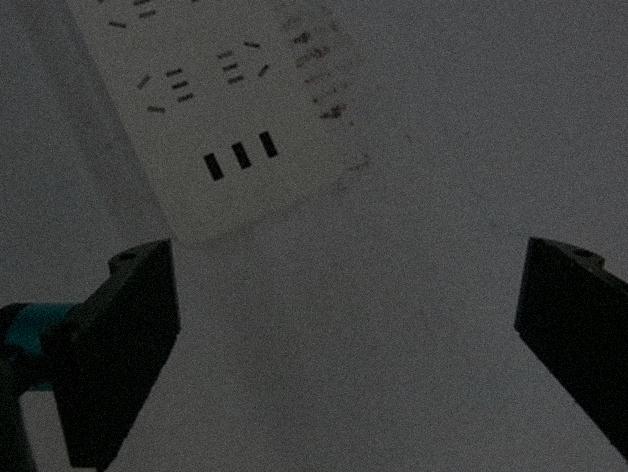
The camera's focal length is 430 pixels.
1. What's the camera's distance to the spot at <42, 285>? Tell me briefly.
Around 8 in.
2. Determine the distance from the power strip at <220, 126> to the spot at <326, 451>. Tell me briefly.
7 in or so.
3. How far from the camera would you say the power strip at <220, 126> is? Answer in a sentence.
Its depth is about 8 in.
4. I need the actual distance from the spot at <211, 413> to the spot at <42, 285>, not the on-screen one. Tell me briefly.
Approximately 4 in.
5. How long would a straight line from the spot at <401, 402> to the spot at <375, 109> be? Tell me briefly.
About 6 in, straight-line.
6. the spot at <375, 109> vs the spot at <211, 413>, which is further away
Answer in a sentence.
The spot at <375, 109> is deeper.
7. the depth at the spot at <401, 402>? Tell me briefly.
Close to 9 in.
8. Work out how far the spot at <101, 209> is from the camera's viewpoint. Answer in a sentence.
I'd estimate 8 in.
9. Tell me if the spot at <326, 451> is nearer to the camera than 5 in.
no
